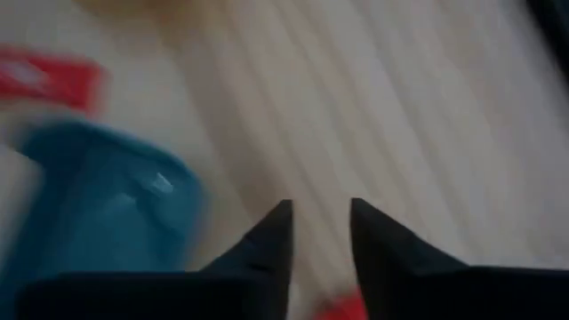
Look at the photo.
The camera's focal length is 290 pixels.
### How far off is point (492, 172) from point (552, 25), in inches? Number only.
5

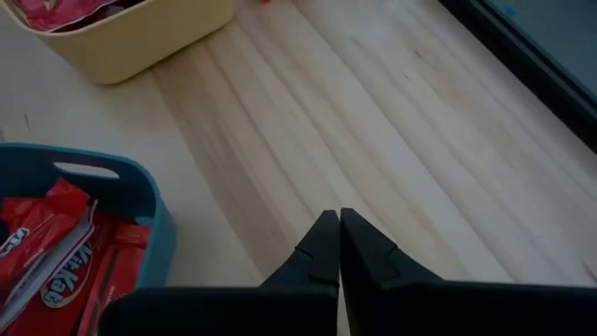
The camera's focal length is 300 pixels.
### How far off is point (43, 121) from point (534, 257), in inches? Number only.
14

